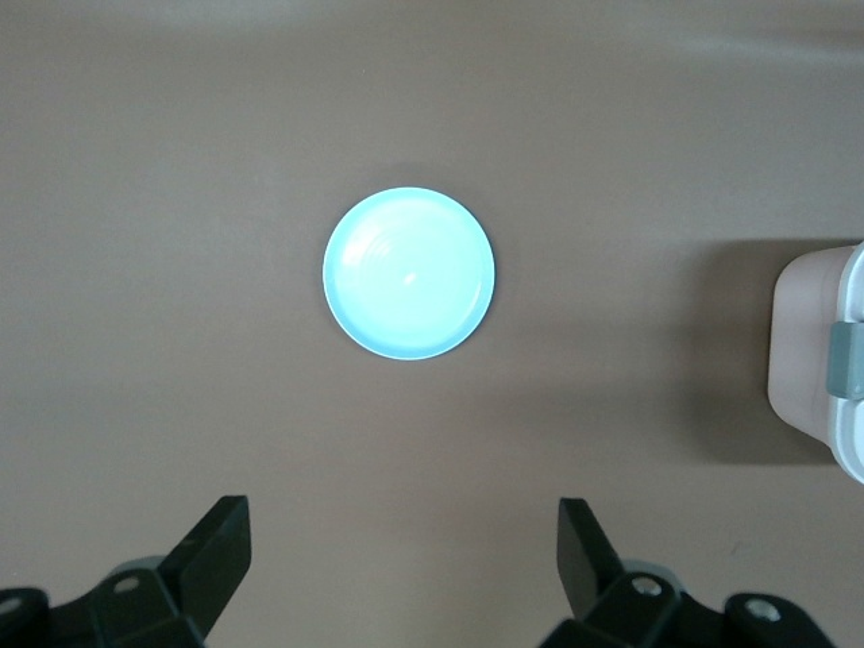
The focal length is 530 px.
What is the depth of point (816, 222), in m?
0.575
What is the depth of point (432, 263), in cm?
57.8
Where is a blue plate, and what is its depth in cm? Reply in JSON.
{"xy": [409, 263], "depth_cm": 57.8}
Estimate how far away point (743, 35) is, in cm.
55.6
